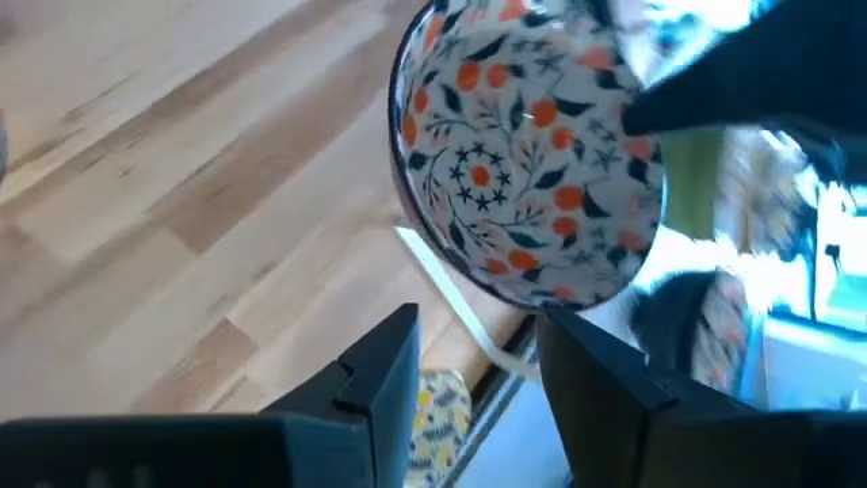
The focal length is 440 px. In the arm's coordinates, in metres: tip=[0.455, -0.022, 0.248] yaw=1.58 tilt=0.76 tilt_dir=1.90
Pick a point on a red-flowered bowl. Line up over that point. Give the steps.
Red-flowered bowl: pixel (529, 182)
Where the gripper would land: (207, 231)
Offset right in the picture ≈ 0.081 m
Offset up in the picture ≈ 0.033 m
Picture right, in the arm's axes = (cos(yaw), sin(yaw)) = (cos(1.58), sin(1.58)) = (-0.009, 1.000)
Picture up, in the arm's axes = (-sin(yaw), cos(yaw)) = (-1.000, -0.009)
Move = offset right × picture right + offset up × picture up = 0.081 × (-0.009, 1.000) + 0.033 × (-1.000, -0.009) = (-0.034, 0.081) m
New position = tip + move = (0.455, -0.022) + (-0.034, 0.081) = (0.421, 0.059) m
Distance to move = √((-0.034)² + 0.081²) = 0.088 m
Lined up already (within 0.02 m)? 0.088 ≥ 0.02, so no
